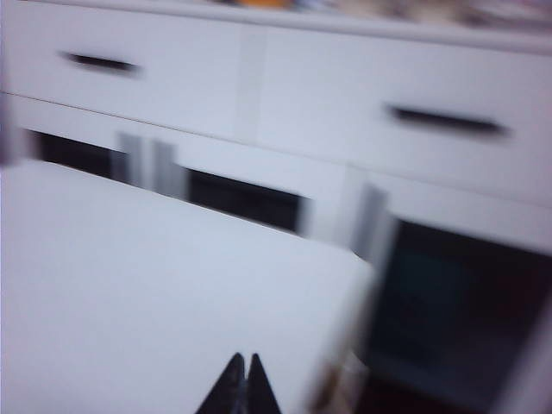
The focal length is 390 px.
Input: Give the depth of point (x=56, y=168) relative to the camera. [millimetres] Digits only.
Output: 771
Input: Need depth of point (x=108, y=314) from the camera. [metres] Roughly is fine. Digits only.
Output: 0.42
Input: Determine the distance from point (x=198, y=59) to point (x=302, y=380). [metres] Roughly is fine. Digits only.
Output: 0.52
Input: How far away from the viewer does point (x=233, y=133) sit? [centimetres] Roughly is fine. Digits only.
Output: 67
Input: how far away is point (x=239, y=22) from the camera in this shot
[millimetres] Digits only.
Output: 604
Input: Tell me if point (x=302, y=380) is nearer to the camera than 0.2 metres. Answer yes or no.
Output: no
